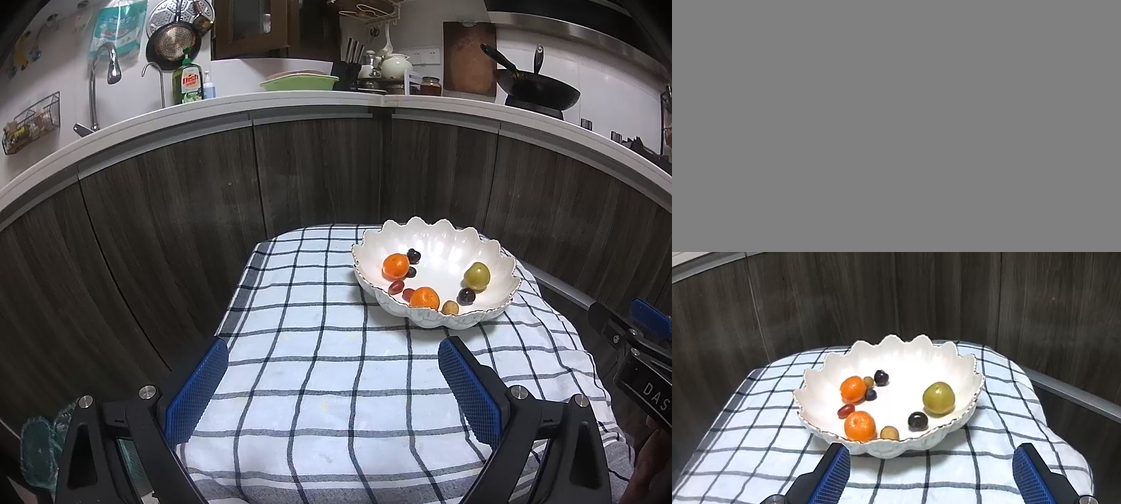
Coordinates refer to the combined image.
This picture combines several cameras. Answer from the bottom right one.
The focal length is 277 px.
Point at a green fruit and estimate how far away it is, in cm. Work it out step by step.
Location: (939, 398)
Endpoints: (935, 382), (942, 417)
Span in the image = √((942 − 935)² + (417 − 382)²) = 36 px
Physical span ≈ 5.1 cm
Distance = focal length × physical span / span in the image = 277 × 5.1 / 36 = 39.2 cm
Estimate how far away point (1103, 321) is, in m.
0.446
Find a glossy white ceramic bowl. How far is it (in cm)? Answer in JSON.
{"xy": [963, 376], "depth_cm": 43.9}
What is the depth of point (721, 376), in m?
0.544
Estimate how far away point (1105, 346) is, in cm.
46.0
